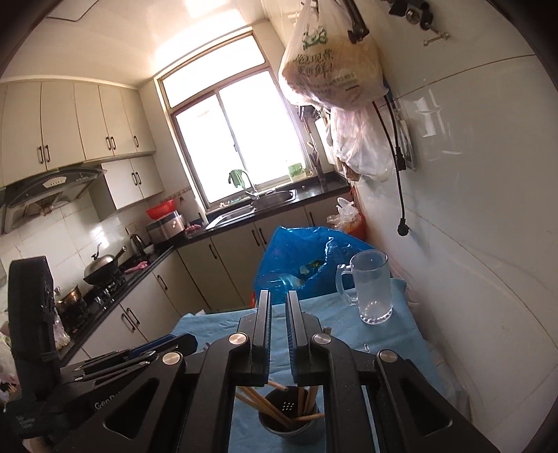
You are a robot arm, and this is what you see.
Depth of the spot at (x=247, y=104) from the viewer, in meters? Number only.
1.73
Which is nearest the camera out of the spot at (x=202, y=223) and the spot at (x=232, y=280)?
spot at (x=232, y=280)
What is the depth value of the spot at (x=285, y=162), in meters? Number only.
1.93
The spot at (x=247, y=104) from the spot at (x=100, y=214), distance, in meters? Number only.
1.68
